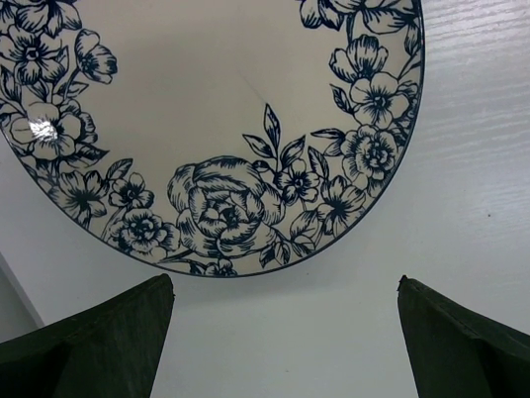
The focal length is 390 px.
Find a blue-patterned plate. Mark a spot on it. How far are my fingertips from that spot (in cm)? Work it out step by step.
Where the fingertips would meet: at (284, 286), depth ~ 14.9 cm
Blue-patterned plate: at (218, 138), depth ~ 21.5 cm
Ahead = object depth - fingertip depth = 21.5 - 14.9 = 6.6 cm
Right of the fingertips ~ -4.0 cm
Down from the fingertips ~ -7.4 cm
Distance = sqrt(ahead**2 + right**2 + down**2) = sqrt(6.6**2 + (-4.0)**2 + (-7.4)**2) = 10.7 cm
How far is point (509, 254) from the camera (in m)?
0.242
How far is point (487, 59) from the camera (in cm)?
19.6
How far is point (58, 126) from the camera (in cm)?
21.2
